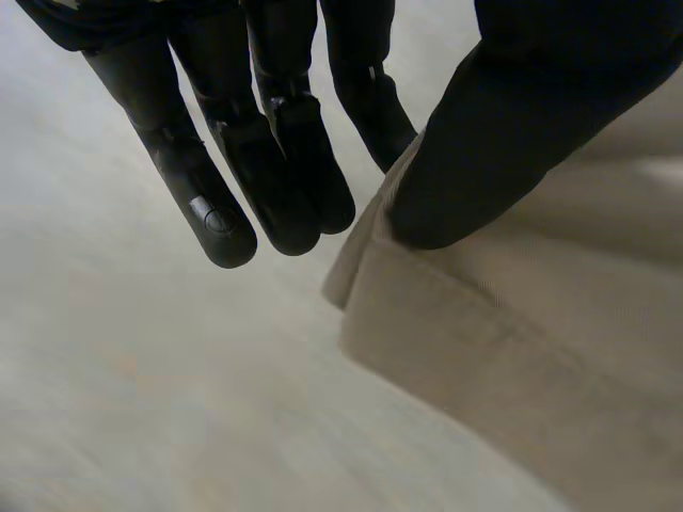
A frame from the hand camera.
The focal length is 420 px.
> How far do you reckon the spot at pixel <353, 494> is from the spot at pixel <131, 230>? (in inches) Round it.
18
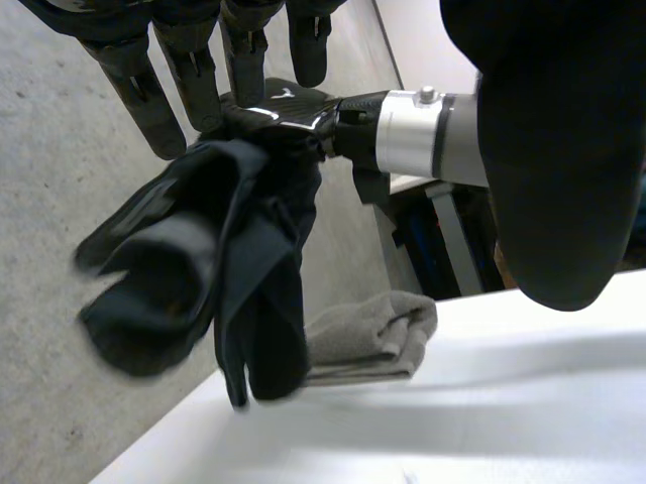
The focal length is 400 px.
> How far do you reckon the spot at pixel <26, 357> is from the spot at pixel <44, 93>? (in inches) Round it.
17
